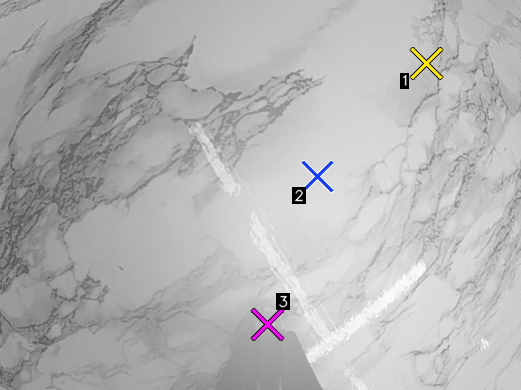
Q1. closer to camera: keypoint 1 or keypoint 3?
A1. Keypoint 3.

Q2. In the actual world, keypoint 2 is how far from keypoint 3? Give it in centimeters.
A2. 5.8 cm.

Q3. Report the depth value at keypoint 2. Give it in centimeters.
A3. 10.5 cm.

